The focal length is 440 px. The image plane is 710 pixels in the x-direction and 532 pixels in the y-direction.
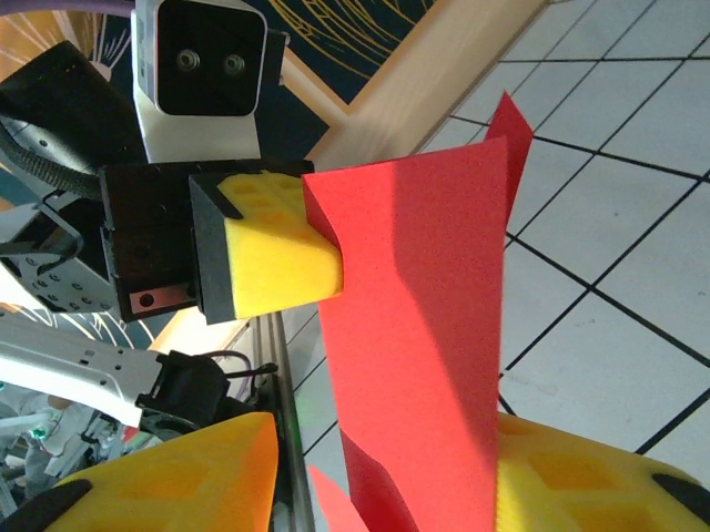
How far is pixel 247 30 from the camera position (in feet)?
0.549

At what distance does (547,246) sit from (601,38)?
10.87 inches

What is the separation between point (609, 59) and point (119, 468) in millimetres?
533

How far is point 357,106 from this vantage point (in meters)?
0.685

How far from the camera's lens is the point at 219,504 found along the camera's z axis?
6.0 cm

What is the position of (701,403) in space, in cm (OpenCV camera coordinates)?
(17.7, 6.8, 22.1)

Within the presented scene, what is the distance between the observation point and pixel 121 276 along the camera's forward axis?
17.0 centimetres

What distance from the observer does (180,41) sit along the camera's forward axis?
155 mm

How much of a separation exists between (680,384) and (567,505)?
0.232m

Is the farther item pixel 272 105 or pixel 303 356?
pixel 272 105

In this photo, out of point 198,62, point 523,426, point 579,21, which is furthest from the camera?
point 579,21

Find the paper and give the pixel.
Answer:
(427, 333)

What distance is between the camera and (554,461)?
0.070 metres

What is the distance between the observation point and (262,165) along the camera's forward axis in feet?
0.609

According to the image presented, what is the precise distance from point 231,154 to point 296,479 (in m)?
0.351

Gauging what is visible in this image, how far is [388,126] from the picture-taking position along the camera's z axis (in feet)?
2.323

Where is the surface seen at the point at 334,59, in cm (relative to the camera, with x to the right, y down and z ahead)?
(-3.0, -31.5, 65.0)

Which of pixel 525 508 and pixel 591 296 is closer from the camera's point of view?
pixel 525 508
